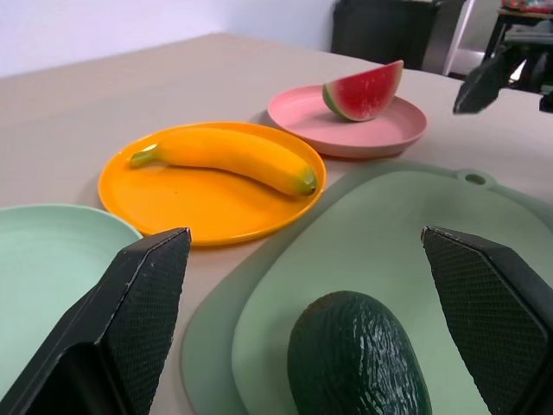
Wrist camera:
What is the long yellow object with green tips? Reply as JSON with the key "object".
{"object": "banana"}
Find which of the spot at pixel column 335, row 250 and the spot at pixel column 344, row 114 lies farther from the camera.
spot at pixel column 344, row 114
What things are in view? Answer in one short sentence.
A toy banana on an orange plate, a watermelon wedge on a pink plate, a dark green avocado-like item on a green mat or board, a pale green plate, and black gripper fingers are on or above a light table.
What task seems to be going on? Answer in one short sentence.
A gripper seems to be picking up or placing pieces of fruit on colored plates.
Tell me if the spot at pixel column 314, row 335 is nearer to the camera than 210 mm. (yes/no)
Yes.
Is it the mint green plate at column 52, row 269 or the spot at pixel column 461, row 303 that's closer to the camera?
spot at pixel column 461, row 303
